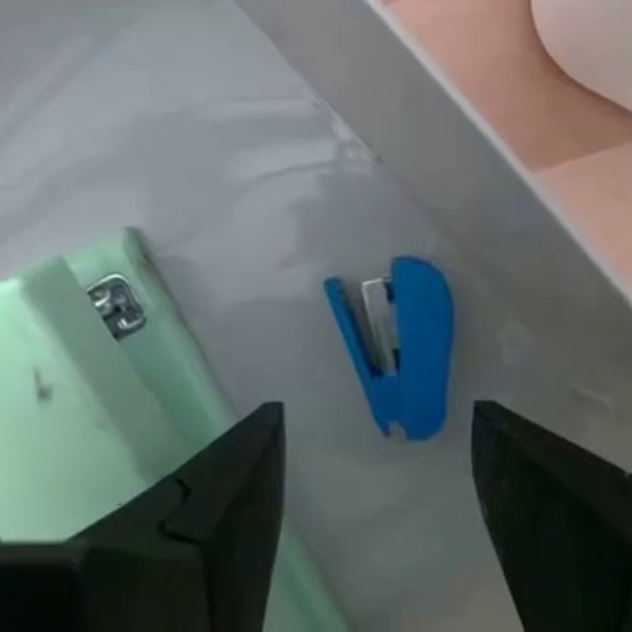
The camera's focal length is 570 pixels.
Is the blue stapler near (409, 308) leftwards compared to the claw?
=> no
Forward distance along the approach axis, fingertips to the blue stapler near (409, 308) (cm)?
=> 3.1 centimeters
